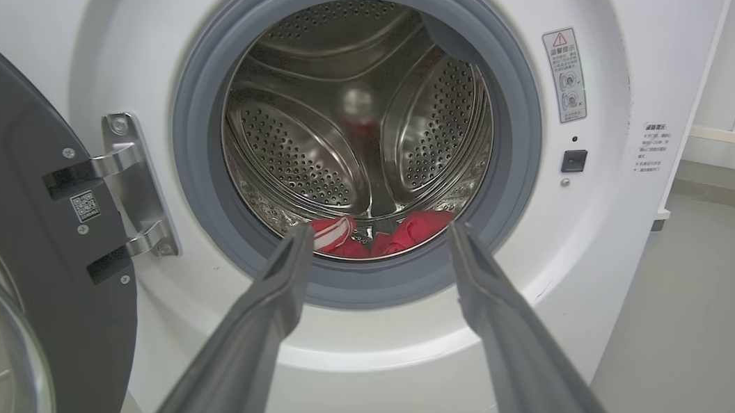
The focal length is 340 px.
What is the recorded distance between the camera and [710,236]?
3.252 feet

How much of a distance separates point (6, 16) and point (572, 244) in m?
0.535

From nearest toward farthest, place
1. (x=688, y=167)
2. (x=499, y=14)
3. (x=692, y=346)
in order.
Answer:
(x=499, y=14), (x=692, y=346), (x=688, y=167)

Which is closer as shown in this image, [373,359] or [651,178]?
[651,178]

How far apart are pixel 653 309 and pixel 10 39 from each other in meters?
1.127

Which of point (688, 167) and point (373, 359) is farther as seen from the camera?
point (688, 167)

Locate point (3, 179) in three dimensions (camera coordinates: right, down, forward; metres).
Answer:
(-0.232, -0.017, 0.222)

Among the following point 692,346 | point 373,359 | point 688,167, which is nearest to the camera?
point 373,359

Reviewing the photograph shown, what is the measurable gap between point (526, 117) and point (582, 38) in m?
0.078

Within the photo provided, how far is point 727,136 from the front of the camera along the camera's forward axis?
4.324 feet

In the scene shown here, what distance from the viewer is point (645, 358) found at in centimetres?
64.1

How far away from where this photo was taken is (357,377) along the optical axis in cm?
43.3

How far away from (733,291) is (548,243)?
0.832m

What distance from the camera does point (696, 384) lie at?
577 mm

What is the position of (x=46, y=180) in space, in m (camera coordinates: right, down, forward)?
(-0.225, -0.018, 0.247)

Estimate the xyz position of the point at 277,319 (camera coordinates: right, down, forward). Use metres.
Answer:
(-0.022, 0.027, 0.083)

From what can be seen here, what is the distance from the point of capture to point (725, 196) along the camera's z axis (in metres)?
1.192

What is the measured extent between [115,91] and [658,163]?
499mm

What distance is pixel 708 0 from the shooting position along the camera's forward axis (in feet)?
0.828

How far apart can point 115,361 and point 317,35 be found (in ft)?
1.817

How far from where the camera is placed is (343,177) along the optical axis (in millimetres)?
760

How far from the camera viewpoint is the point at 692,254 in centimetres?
92.5

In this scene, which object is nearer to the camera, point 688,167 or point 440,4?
point 440,4
